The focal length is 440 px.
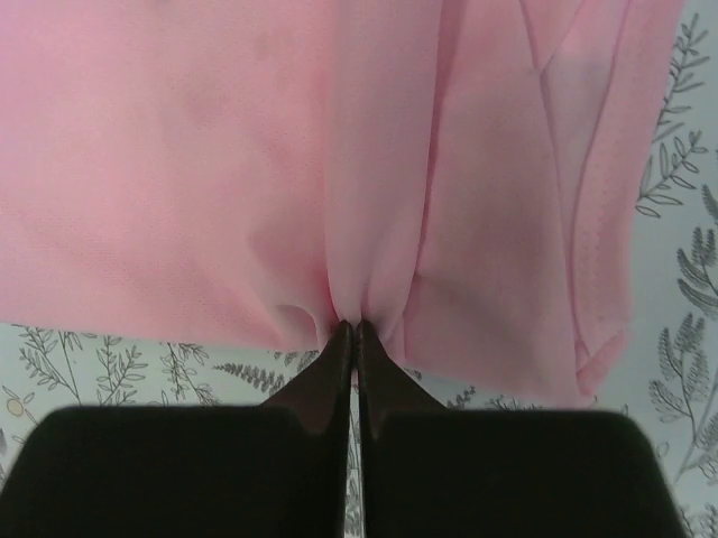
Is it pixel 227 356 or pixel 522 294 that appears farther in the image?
pixel 227 356

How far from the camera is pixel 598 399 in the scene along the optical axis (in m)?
0.145

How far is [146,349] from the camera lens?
180mm

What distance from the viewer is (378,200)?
12.7 centimetres

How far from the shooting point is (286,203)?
0.138m

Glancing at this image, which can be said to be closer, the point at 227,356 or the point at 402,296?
the point at 402,296

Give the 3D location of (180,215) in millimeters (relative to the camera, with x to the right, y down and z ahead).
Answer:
(-60, -19, 146)

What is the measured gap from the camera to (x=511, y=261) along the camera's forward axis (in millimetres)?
131

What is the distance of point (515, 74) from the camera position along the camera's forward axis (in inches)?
4.64

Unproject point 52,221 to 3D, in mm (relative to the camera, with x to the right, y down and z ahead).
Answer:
(-108, -19, 154)

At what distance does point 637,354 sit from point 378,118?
0.359 feet

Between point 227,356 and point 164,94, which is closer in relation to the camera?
point 164,94

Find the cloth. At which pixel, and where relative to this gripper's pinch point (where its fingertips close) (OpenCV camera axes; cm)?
(224, 167), offset (-4.1, -5.3, -1.0)

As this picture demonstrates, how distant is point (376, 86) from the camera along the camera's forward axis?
11.8cm

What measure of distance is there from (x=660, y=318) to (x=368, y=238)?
3.67 inches

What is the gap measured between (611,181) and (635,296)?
38 mm

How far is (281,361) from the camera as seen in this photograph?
167 mm

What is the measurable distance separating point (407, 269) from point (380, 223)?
0.055 feet
